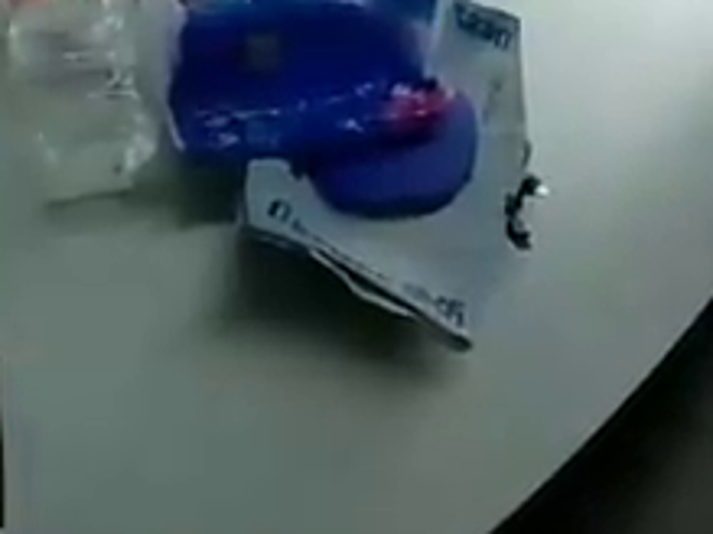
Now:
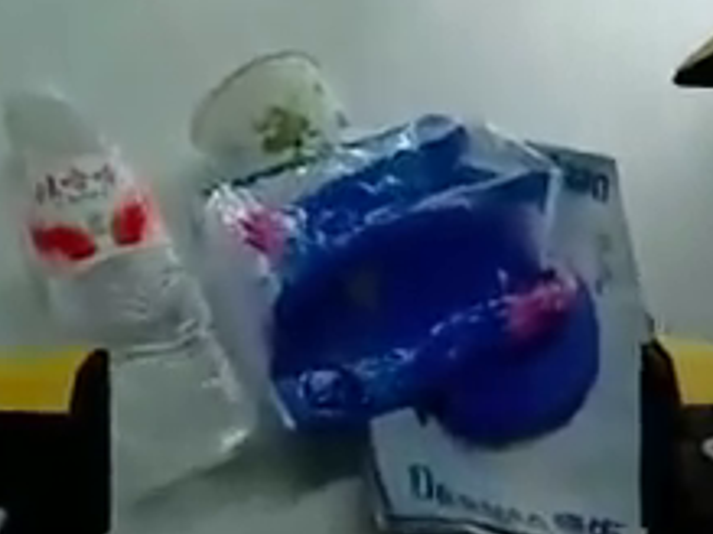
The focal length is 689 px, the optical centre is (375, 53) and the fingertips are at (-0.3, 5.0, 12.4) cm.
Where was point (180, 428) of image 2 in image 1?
[91, 145]
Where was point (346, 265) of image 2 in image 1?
[247, 26]
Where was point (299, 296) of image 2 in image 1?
[202, 39]
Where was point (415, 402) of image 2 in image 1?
[291, 157]
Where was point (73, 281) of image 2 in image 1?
[31, 36]
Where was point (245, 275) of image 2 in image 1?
[164, 21]
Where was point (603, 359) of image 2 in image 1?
[478, 169]
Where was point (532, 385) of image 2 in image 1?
[403, 173]
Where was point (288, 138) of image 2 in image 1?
out of view
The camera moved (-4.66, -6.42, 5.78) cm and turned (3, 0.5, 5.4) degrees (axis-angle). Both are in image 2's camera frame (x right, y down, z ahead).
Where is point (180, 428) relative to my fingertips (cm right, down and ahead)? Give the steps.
Match in image 1: (91, 145)
Lens distortion: too large to triangulate
Estimated depth ~ 20.4 cm
Right of the camera ~ -6.7 cm
Down from the camera ~ 12.9 cm
Offset = (right, down, depth) - fingertips = (-6.7, 12.9, 20.4) - (-0.3, 5.0, 12.4) = (-6.4, 7.9, 8.0) cm
Would closing now pinch that exact spot? no
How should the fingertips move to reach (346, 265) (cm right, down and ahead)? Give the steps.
Match in image 1: (247, 26)
Lens distortion: small
With the camera's turn undone = (247, 26) rotated by (-3, -0.5, -5.4) degrees = (241, 74)
Shift in y = 74 - 265 = -191 px
Pixels from centre = 74 - 53 = 21 px
Depth = (focal length * move down - pixels from centre * move ahead) / shift = (689 * (-6.42) - 21 * 5.78) / (-191) = (-4423.38 - 121.38) / (-191) = -4544.76 / (-191) = 23.8 cm
Right of the camera ~ -1.0 cm
Down from the camera ~ 7.6 cm
Offset = (right, down, depth) - fingertips = (-1.0, 7.6, 23.8) - (-0.3, 5.0, 12.4) = (-0.7, 2.6, 11.4) cm
Would closing now pinch that exact spot? no
